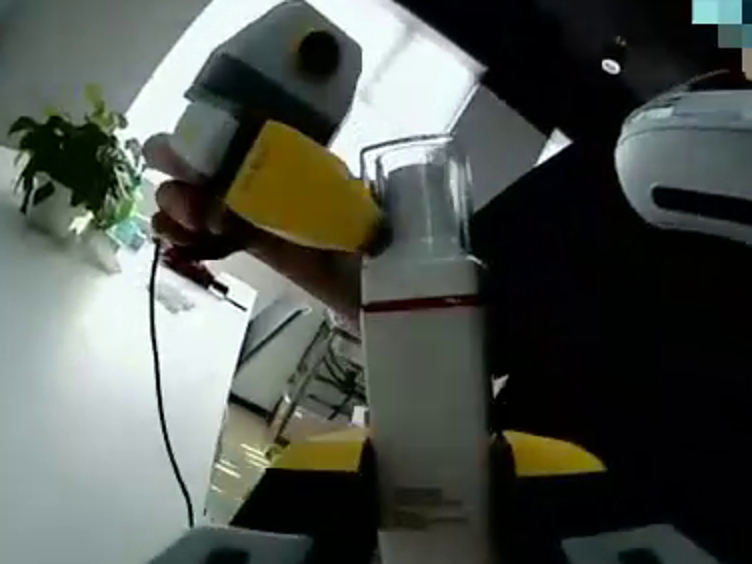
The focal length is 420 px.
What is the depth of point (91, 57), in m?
1.840
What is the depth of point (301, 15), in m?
0.175
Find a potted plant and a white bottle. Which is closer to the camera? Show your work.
Potted plant: at (83, 173), depth ≈ 72.8 cm
White bottle: at (421, 305), depth ≈ 10.2 cm
Compare the depths: 10.2 < 72.8
Closer: white bottle
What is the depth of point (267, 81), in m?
0.173
